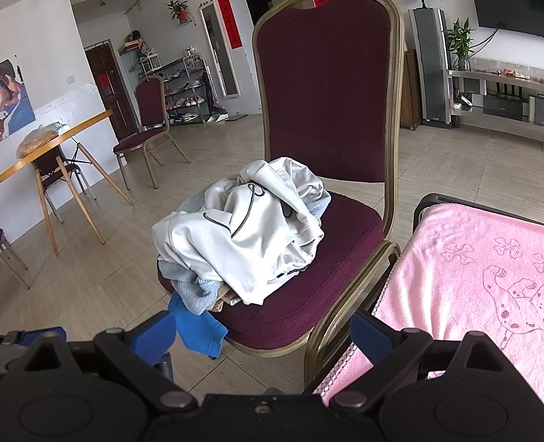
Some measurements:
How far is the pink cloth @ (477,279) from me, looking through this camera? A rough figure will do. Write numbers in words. Forty-two centimetres.
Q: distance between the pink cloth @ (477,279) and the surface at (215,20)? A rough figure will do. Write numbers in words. Three hundred seventy centimetres.
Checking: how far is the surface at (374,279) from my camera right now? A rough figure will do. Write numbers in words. Fifty-two centimetres.
